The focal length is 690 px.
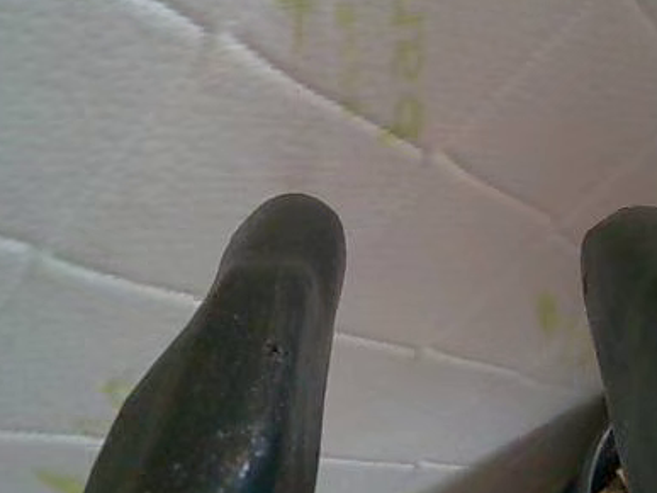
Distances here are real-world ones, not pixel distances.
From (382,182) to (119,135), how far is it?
0.350 ft

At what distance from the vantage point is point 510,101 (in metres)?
0.28

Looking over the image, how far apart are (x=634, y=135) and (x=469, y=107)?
0.11 metres

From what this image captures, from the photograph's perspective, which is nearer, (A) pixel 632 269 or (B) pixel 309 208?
(A) pixel 632 269

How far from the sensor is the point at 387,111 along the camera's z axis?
0.26m

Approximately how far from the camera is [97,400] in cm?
33.3

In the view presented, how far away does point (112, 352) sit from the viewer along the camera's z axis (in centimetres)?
31.2

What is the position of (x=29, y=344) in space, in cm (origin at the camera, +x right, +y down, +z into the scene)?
(-11.9, 3.9, 29.4)

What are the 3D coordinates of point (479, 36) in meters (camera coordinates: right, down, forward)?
(0.056, -0.079, 0.249)

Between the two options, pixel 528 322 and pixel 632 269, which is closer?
pixel 632 269

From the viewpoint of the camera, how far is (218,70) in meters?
0.23

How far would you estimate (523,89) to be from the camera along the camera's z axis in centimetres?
27.6

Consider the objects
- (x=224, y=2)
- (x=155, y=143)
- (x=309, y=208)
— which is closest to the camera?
(x=309, y=208)

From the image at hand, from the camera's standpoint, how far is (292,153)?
263 mm

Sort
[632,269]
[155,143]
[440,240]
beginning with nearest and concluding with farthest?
[632,269], [155,143], [440,240]

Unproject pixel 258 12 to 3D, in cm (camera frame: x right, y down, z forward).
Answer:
(-2.2, -7.4, 21.8)

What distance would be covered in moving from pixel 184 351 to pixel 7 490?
1.131ft

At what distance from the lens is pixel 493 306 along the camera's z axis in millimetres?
390

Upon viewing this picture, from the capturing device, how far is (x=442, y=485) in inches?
21.76

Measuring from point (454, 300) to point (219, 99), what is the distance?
18.8 cm

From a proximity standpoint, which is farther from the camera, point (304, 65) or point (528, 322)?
point (528, 322)
